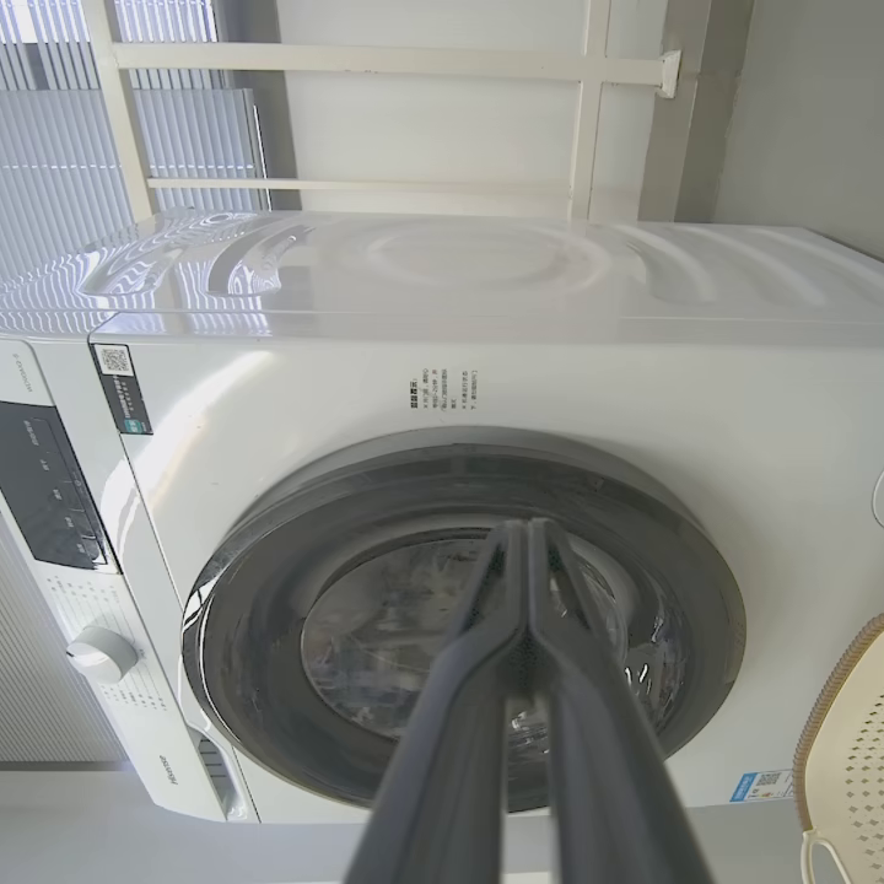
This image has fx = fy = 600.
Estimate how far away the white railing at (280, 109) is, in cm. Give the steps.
Actual span ~ 79.4 cm
Endpoints: (107, 109), (599, 109)
Span in pixels = 599 - 107 = 492 px
Depth = focal length * actual span / span in pixels = 600 * 79.4 / 492 = 96.8 cm
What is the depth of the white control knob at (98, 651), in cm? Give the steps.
Actual span ~ 5.1 cm
Endpoints: (80, 633), (123, 676)
Span in pixels = sqrt((123 - 80)**2 + (676 - 633)**2) = 61 px
Depth = focal length * actual span / span in pixels = 600 * 5.1 / 61 = 50.2 cm
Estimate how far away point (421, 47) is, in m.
0.94
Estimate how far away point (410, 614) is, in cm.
50.9
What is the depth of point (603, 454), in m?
0.40
